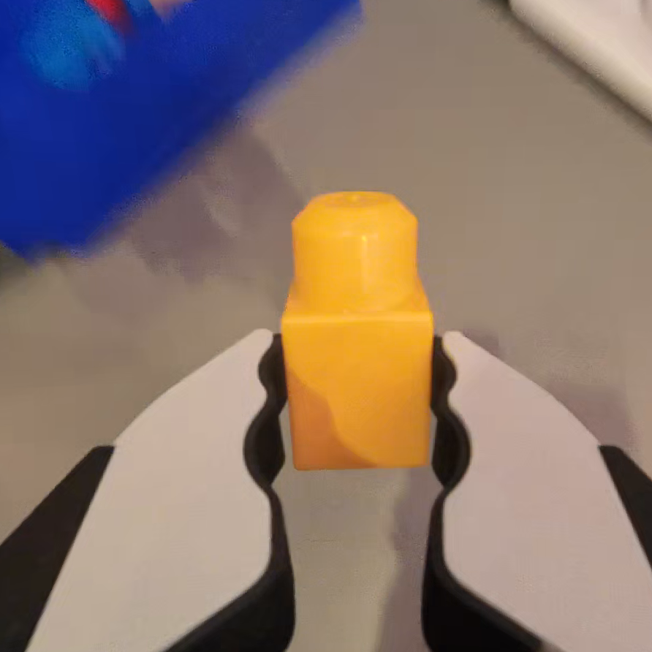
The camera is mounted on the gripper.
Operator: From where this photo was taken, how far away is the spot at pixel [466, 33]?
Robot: About 39.8 centimeters.
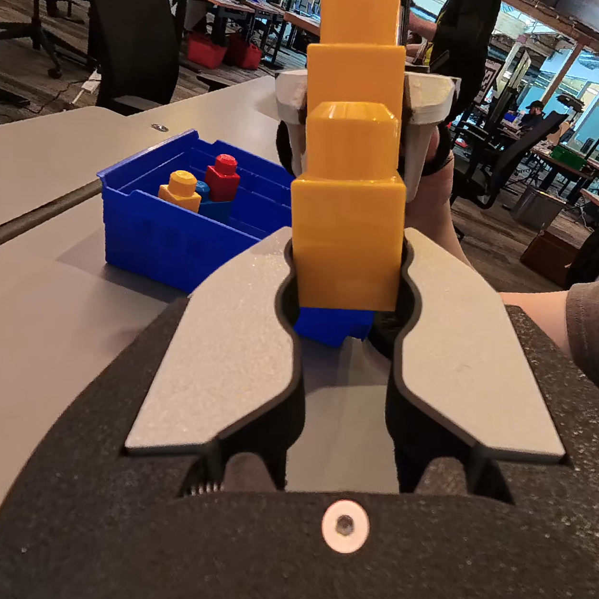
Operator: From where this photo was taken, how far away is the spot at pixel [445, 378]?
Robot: About 7.4 centimeters.
